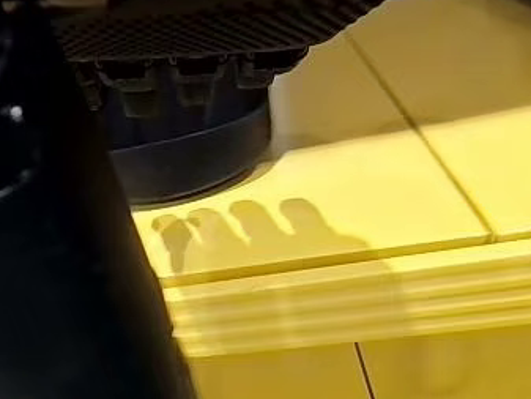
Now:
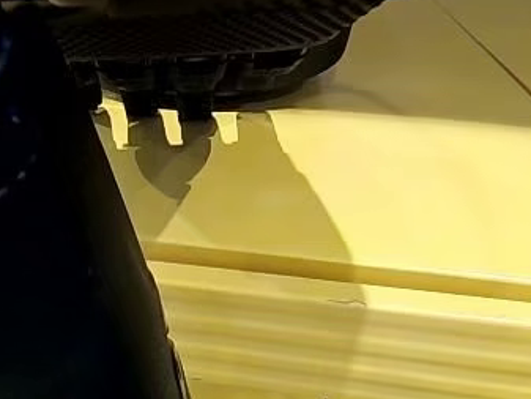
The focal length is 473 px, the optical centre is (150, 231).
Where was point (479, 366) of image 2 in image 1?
[340, 312]
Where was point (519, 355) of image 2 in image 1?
[357, 300]
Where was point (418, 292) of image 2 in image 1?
[292, 278]
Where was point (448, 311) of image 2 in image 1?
[307, 286]
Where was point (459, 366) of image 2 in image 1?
[329, 315]
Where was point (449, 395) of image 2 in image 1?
[334, 332]
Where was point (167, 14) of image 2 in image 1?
on the gripper
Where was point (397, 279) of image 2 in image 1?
[282, 273]
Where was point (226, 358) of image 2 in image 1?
[200, 343]
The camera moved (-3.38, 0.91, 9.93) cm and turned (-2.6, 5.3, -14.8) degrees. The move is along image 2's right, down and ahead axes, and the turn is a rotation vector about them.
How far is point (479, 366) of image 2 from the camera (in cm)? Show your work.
Same point in image 1: (340, 312)
Lens distortion: small
Corrected for the turn = (340, 312) rotated by (2.6, -5.3, 14.8) degrees = (267, 327)
Disparity in x = 267 − 479 = -212 px
Pixels from centre = 267 − 150 = 117 px
Depth = (focal length × move right − pixels from centre × move ahead) / disparity = (473 × (-3.38) − 117 × 9.93) / (-212) = (-1598.74 − 1161.81) / (-212) = -2760.55 / (-212) = 13.0 cm
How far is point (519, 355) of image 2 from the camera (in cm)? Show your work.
Same point in image 1: (357, 300)
Lens distortion: small
Corrected for the turn = (357, 300) rotated by (2.6, -5.3, 14.8) degrees = (285, 319)
Disparity in x = 285 − 519 = -234 px
Pixels from centre = 285 − 150 = 135 px
Depth = (focal length × move right − pixels from centre × move ahead) / disparity = (473 × (-3.38) − 135 × 9.93) / (-234) = (-1598.74 − 1340.55) / (-234) = -2939.29 / (-234) = 12.6 cm
